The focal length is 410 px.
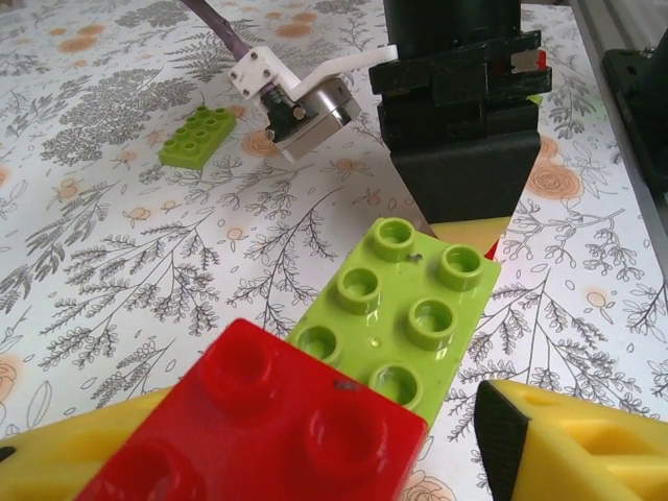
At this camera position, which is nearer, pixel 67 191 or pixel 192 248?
pixel 192 248

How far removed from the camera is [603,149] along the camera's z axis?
0.964 ft

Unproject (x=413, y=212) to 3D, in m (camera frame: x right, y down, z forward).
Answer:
(0.048, -0.024, 0.255)

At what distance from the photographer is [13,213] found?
10.38 inches

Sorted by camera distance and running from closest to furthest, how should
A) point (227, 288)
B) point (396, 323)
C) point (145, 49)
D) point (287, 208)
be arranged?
point (396, 323)
point (227, 288)
point (287, 208)
point (145, 49)

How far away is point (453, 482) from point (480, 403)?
0.293ft

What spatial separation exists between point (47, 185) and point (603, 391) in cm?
35.4

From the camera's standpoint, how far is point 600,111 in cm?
32.8

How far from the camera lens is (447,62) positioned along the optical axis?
0.144 metres

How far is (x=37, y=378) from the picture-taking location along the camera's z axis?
0.187m

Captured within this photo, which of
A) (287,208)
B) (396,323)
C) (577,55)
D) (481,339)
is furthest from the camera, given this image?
(577,55)

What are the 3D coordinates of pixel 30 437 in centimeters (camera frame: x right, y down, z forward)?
(-5.1, 3.1, 6.7)

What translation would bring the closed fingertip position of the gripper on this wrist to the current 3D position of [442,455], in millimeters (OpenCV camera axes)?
(40, 47, 68)

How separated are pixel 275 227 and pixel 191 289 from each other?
0.202 ft

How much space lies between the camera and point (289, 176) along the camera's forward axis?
0.921 ft

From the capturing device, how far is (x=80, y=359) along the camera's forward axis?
0.193m

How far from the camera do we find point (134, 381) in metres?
0.186

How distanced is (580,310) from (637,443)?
16.1cm

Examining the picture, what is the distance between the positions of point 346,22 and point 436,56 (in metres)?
0.377

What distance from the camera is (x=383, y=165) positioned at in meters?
0.287

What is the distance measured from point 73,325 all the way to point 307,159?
177mm

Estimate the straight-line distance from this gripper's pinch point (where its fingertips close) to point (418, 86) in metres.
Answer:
0.115

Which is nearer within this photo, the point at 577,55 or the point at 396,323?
the point at 396,323

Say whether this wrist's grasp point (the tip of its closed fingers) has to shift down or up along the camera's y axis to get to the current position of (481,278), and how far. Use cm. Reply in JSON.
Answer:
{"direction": "up", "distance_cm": 2.8}

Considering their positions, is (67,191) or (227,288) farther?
(67,191)

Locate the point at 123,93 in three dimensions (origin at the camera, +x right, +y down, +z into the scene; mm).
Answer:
(-195, -144, 367)

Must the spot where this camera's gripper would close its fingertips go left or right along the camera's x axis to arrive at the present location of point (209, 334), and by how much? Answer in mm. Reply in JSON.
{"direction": "left", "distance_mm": 65}
